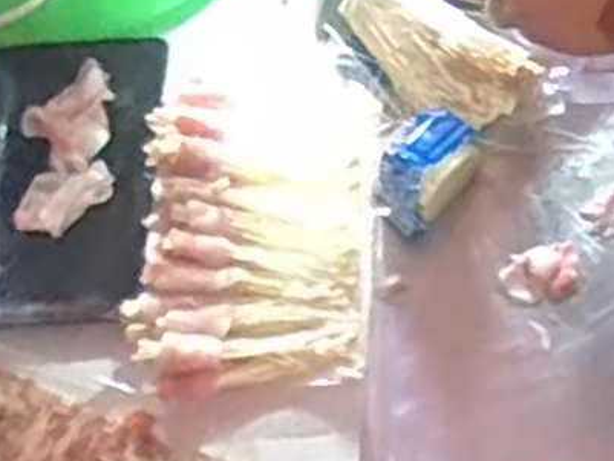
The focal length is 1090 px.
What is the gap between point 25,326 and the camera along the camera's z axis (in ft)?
2.208

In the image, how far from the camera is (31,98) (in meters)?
0.749

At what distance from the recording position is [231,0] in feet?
2.541

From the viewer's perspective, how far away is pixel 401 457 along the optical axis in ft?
2.000

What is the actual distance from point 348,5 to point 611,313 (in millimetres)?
266

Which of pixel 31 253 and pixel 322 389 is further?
pixel 31 253

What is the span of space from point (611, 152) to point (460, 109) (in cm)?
10.0

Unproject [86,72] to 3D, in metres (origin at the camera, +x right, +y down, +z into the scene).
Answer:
(-0.148, -0.107, 0.751)

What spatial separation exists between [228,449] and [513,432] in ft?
0.526

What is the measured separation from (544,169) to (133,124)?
0.891ft

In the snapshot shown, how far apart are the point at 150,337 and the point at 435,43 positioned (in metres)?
0.246

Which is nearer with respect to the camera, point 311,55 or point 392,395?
point 392,395

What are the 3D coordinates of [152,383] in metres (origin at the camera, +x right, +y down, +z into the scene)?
(-0.084, 0.083, 0.615)

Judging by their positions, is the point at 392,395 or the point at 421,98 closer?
the point at 392,395

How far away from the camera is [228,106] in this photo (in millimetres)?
673

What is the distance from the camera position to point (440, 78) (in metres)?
0.674

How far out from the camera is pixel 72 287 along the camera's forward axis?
68.2cm

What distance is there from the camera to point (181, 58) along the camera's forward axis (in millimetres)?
736

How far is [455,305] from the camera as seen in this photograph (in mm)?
637

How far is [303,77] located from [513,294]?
0.203 metres

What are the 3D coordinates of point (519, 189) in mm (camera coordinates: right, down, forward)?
(132, -25, 664)
